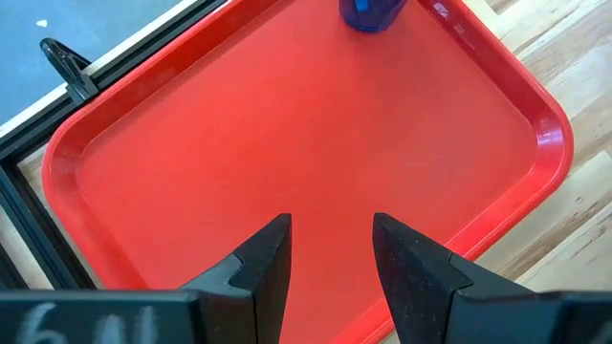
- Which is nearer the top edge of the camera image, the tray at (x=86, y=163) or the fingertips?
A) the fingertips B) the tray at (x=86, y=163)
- B
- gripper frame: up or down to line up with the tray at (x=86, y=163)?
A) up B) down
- B
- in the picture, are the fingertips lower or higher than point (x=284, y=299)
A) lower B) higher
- B
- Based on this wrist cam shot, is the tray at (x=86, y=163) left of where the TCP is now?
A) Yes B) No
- A
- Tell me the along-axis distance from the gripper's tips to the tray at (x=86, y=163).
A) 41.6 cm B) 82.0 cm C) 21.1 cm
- C
